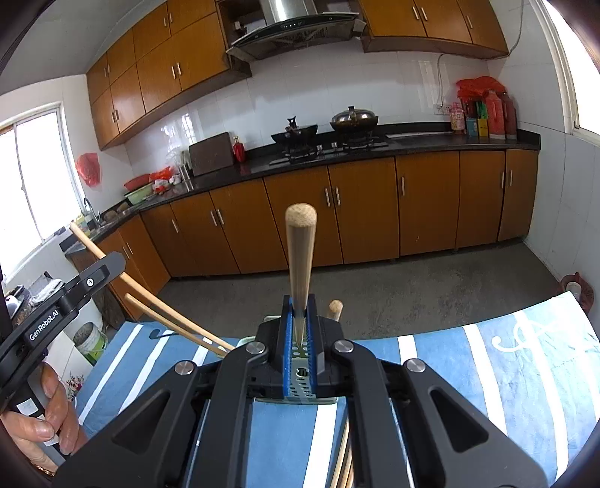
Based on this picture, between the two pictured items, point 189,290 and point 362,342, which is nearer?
point 362,342

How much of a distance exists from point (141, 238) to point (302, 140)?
4.871 feet

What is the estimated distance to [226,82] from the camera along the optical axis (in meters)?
1.401

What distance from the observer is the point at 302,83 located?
146.0cm

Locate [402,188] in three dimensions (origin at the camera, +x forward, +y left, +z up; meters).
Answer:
(1.214, -0.588, 0.318)

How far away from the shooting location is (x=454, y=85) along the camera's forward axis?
1.208 m

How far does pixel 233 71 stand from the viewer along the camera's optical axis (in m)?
1.209

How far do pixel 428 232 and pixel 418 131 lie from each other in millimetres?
824

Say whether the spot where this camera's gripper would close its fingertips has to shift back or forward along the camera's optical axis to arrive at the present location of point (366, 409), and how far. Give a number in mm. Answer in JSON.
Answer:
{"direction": "back", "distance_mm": 83}

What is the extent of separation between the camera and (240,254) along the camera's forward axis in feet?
5.353

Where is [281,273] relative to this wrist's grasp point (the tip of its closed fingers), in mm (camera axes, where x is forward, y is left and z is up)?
(1598, 138, -184)

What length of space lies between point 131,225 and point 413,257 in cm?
217.3

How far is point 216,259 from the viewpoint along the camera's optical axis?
5.574 ft

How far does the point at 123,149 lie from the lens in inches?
74.37

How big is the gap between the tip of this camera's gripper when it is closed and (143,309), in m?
0.170

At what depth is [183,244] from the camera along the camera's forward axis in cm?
168.1

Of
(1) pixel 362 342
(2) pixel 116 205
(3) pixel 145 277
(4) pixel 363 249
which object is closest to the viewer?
(1) pixel 362 342

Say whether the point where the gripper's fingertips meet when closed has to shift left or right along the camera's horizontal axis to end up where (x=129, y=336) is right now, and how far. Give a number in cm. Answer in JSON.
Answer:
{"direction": "left", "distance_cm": 48.0}

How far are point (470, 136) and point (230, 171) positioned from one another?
1.790m

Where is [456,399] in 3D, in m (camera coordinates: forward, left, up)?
(0.042, -0.044, -0.044)

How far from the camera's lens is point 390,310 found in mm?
1179

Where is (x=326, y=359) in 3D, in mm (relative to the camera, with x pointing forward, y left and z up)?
(72, -9, -39)

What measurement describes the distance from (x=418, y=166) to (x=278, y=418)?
130.3 centimetres

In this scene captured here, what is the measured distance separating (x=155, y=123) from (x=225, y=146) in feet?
2.983

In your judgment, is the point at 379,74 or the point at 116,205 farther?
the point at 116,205

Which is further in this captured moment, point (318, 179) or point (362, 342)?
point (318, 179)

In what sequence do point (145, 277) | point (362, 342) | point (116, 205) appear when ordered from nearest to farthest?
1. point (362, 342)
2. point (145, 277)
3. point (116, 205)
